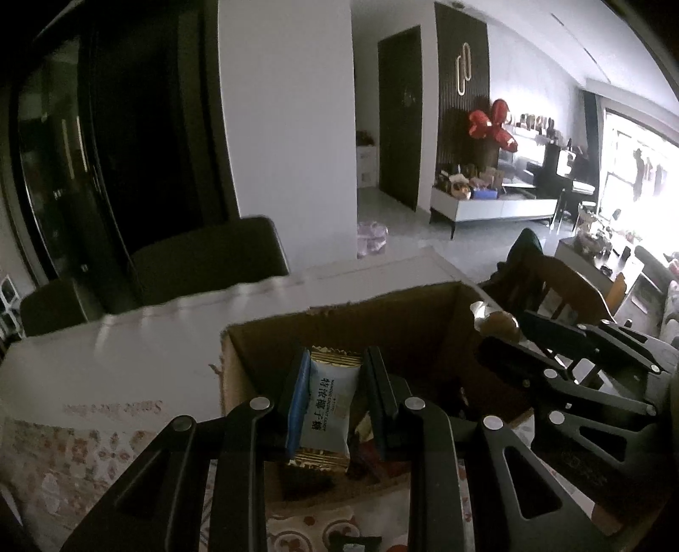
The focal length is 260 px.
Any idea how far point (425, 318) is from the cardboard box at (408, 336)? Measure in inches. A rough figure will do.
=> About 1 inch, straight-line.
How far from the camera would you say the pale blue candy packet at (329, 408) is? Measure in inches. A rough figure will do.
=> 4 inches or so.
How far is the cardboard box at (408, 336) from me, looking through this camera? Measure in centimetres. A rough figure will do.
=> The depth is 26 centimetres.
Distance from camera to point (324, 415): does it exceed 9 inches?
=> no
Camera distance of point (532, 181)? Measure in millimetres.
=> Approximately 2457 millimetres.
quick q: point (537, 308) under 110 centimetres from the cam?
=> yes
